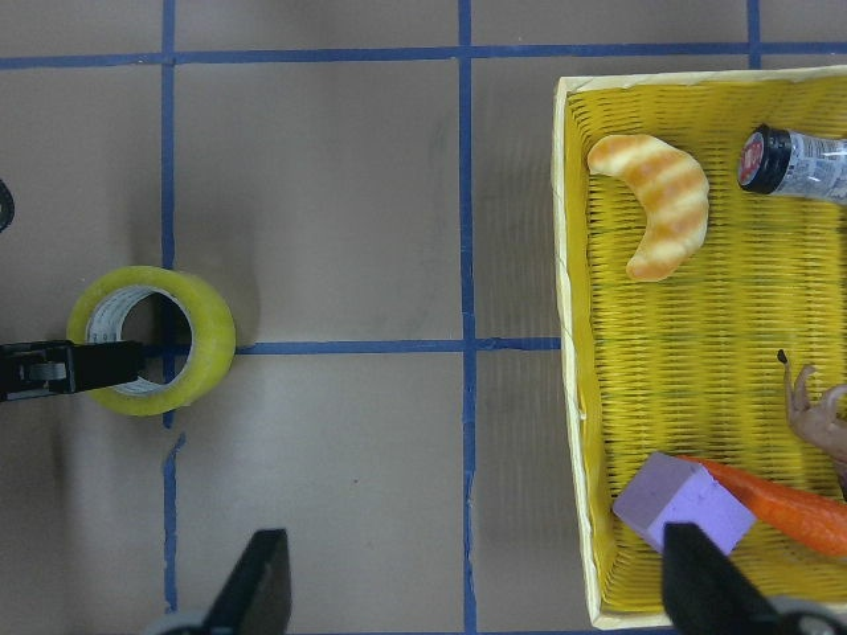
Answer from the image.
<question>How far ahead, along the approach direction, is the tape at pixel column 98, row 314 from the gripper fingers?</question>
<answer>about 298 millimeters</answer>
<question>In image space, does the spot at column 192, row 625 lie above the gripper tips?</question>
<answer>no</answer>
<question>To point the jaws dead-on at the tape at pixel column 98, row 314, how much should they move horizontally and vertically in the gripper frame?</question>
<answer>left by 258 millimeters; up by 31 millimeters</answer>
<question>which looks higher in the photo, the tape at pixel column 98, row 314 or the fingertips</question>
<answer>the tape at pixel column 98, row 314</answer>
